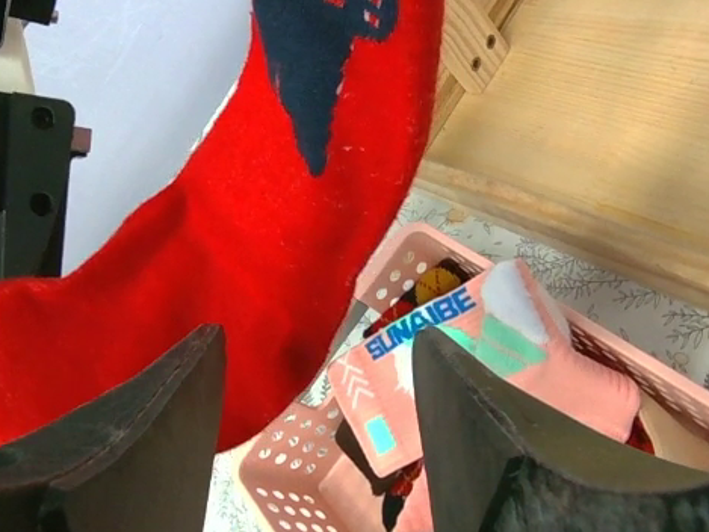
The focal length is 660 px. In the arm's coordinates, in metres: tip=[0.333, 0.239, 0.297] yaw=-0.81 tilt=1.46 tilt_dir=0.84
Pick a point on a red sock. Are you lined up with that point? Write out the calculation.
Red sock: pixel (238, 254)
Going straight down, the gripper lands at: (656, 522)
Error right in the image ≈ -0.024 m
Error up in the image ≈ 0.030 m
Image right, in the arm's axes = (cos(yaw), sin(yaw)) = (cos(-0.81), sin(-0.81)) = (0.689, -0.724)
Image up, in the arm's axes = (-sin(yaw), cos(yaw)) = (0.724, 0.689)
Move = error right × image right + error up × image up = -0.024 × (0.689, -0.724) + 0.030 × (0.724, 0.689) = (0.005, 0.038) m
Target = tip + move = (0.333, 0.239) + (0.005, 0.038) = (0.338, 0.277) m
Length of the move = √(0.005² + 0.038²) = 0.038 m
Lined up (within 0.02 m)? 0.038 ≥ 0.02, so no
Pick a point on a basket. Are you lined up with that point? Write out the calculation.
Basket: pixel (304, 485)
Going straight down, the gripper lands at: (656, 522)
Error right in the image ≈ -0.220 m
Error up in the image ≈ 0.046 m
Image right, in the arm's axes = (cos(yaw), sin(yaw)) = (cos(-0.81), sin(-0.81)) = (0.689, -0.724)
Image up, in the arm's axes = (-sin(yaw), cos(yaw)) = (0.724, 0.689)
Move = error right × image right + error up × image up = -0.220 × (0.689, -0.724) + 0.046 × (0.724, 0.689) = (-0.118, 0.191) m
Target = tip + move = (0.333, 0.239) + (-0.118, 0.191) = (0.215, 0.430) m
Length of the move = √((-0.118)² + 0.191²) = 0.225 m
Lined up (within 0.02 m)? 0.225 ≥ 0.02, so no
